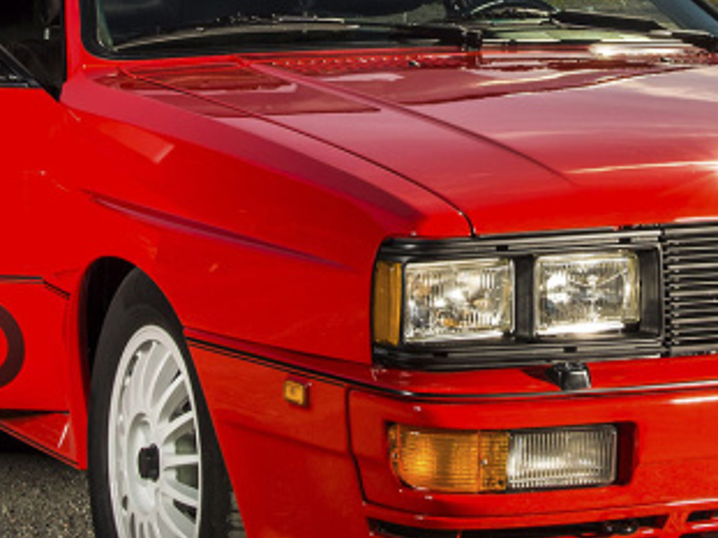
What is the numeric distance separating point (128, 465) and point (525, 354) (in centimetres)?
105

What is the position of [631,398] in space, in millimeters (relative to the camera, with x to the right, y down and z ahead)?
(392, 186, 2660)

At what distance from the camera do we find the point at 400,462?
2641mm

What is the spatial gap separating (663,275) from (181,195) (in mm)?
874

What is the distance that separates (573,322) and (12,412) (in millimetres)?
1671

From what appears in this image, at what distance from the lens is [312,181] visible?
9.23 ft

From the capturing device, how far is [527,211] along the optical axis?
8.74 feet

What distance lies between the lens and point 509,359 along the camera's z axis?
2667 millimetres

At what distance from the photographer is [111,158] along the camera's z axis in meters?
3.44

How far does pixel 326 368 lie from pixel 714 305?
1.93 feet

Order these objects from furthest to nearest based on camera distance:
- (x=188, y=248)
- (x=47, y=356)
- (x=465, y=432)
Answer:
(x=47, y=356), (x=188, y=248), (x=465, y=432)

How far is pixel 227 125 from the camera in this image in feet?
10.2

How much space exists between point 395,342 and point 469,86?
3.03 ft

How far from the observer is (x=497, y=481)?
8.63 feet

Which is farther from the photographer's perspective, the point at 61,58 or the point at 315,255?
the point at 61,58

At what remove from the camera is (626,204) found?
8.89 ft

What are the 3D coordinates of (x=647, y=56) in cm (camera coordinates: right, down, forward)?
(62, -46, 394)

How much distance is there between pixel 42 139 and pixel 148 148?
1.63 ft

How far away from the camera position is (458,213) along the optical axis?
104 inches

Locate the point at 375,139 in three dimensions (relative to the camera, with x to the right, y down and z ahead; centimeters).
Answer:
(3, -21, 297)

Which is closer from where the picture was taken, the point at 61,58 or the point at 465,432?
the point at 465,432

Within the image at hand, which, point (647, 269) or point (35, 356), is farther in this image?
point (35, 356)

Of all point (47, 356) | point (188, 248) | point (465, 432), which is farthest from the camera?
point (47, 356)
